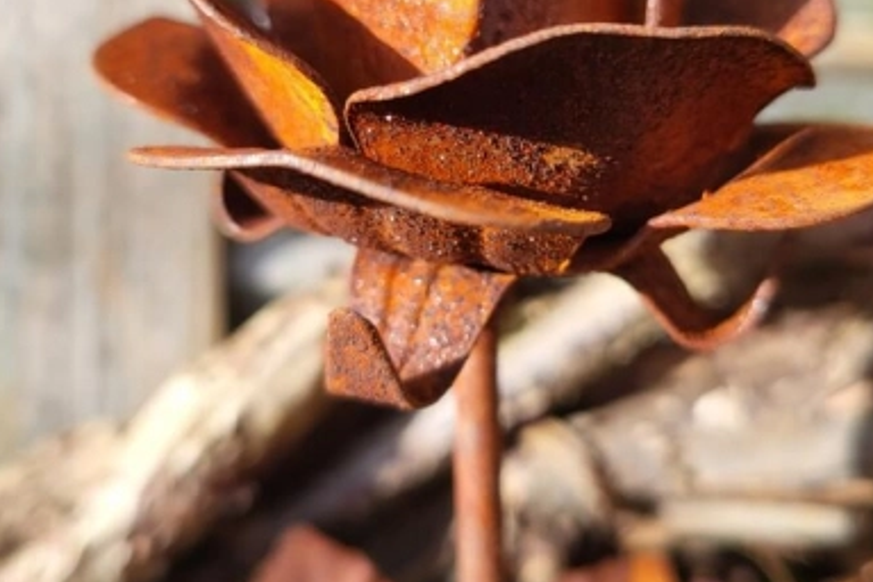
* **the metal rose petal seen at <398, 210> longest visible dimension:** 0.05 m
